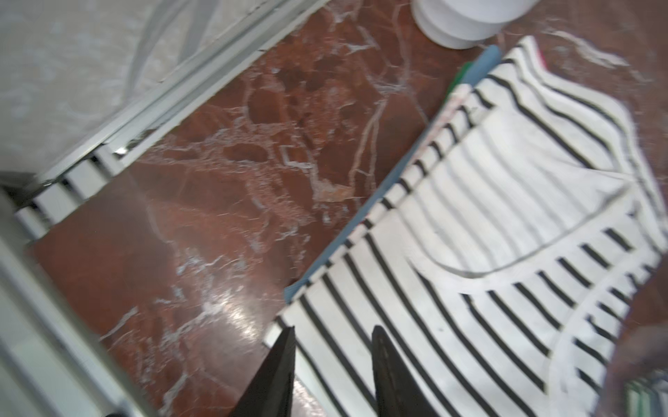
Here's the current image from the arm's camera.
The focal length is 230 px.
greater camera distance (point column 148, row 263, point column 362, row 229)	point column 148, row 263
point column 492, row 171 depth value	17 cm
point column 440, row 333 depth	16 cm
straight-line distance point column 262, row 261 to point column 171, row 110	15 cm
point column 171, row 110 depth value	21 cm
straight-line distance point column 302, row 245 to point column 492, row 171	16 cm
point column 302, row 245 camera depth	20 cm
